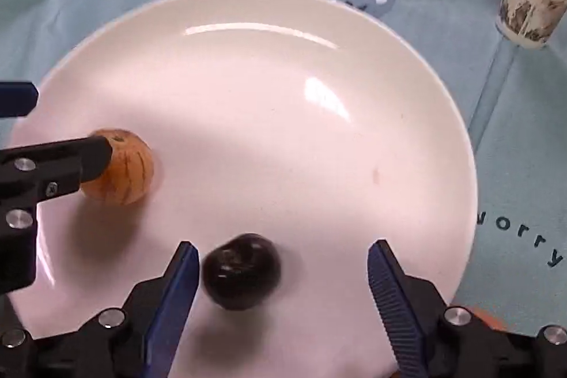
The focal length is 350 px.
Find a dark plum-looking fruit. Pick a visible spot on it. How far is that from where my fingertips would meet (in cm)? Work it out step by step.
Where the fingertips would meet: at (288, 256), depth ≈ 12.9 cm
Dark plum-looking fruit: at (241, 271), depth ≈ 13.4 cm
Forward = object depth − fingertip depth = 13.4 − 12.9 = 0.5 cm
Right of the fingertips ≈ -1.8 cm
Down from the fingertips ≈ 0.8 cm
Total distance = √(forward² + right² + down²) = √(0.5² + (-1.8)² + 0.8²) = 2.0 cm
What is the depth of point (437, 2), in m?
0.265
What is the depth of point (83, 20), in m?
0.261
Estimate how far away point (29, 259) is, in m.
0.067
